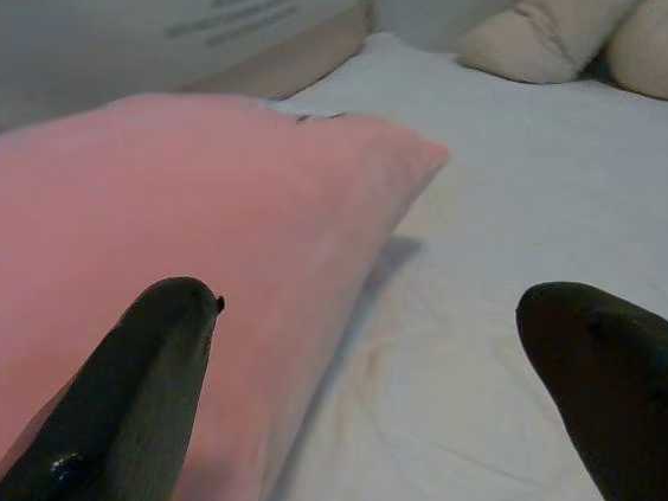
* **sensor-to-spot at 371,366 distance:** 31.4 cm
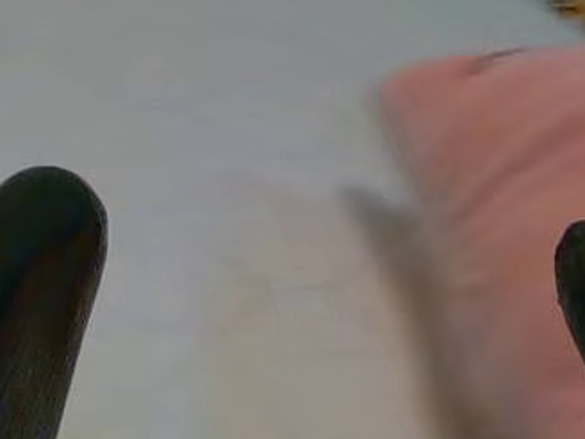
* **sensor-to-spot at 327,90 distance:** 57.7 cm
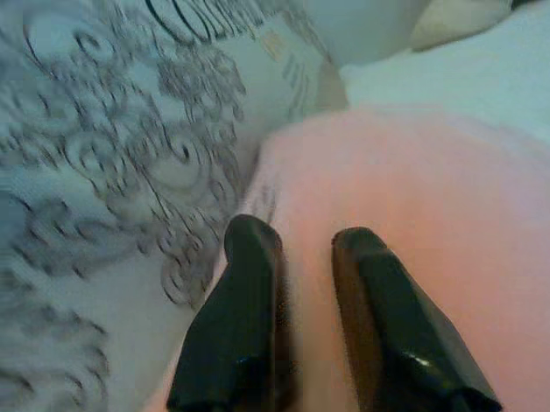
* **sensor-to-spot at 220,162 distance:** 27.7 cm
